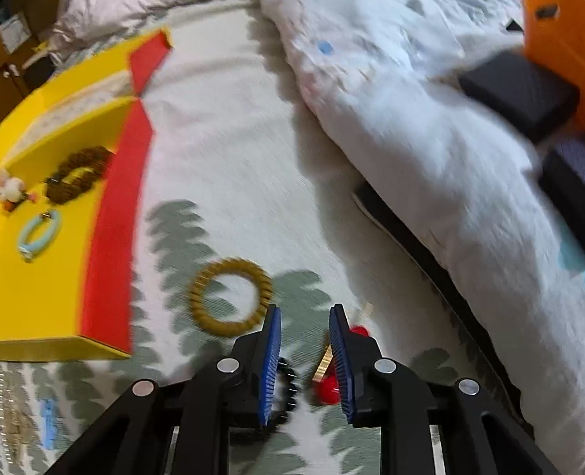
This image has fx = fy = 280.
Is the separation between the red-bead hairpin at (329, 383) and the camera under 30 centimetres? Yes
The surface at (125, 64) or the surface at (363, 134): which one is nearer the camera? The surface at (363, 134) is in front.
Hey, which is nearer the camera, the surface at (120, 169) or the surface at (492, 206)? Going with the surface at (492, 206).
